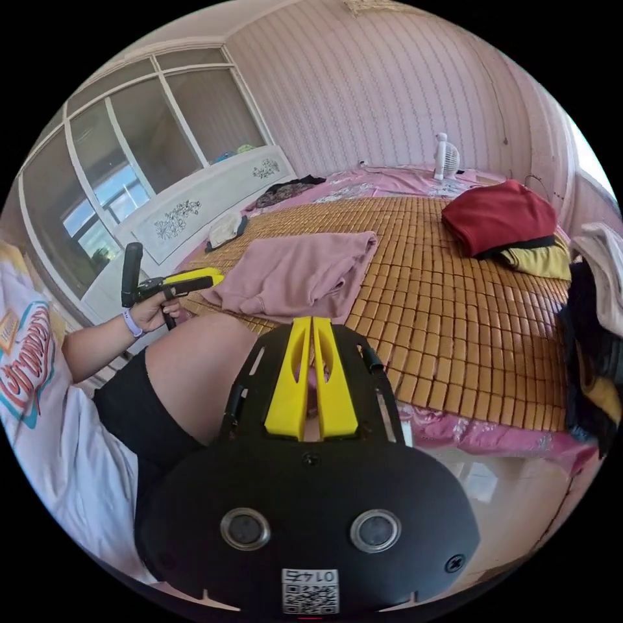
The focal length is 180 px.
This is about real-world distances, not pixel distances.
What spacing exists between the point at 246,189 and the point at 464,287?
70.22 inches

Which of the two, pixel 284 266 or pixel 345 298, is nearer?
pixel 345 298

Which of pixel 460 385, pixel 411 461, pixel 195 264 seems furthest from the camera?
pixel 195 264

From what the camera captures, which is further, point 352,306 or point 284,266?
point 284,266

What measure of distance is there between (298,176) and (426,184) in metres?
1.59

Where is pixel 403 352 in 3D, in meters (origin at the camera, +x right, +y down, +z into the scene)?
(0.141, 0.054, 0.258)

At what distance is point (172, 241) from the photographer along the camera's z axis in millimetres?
1008

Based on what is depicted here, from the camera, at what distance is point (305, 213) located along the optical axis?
81.3 cm

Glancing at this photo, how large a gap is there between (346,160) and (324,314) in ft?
6.37

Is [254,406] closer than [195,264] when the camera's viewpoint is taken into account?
Yes

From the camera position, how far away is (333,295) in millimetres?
364

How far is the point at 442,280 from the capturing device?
1.032 feet

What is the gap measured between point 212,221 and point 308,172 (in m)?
1.23

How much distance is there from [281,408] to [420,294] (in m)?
0.34

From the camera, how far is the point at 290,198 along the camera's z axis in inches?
45.63

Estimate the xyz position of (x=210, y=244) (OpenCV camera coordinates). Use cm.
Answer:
(-59.1, -42.2, 92.0)

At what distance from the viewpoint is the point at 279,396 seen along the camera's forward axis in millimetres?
68

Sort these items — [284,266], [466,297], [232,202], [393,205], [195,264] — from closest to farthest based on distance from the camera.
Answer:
[466,297] → [284,266] → [393,205] → [195,264] → [232,202]

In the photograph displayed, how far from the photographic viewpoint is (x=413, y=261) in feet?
1.23

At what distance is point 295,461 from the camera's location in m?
0.04

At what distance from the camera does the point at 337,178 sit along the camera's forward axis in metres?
1.24

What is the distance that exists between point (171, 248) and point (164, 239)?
0.08 metres

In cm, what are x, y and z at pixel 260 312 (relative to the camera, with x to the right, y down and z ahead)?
(-11.2, -1.0, 38.6)
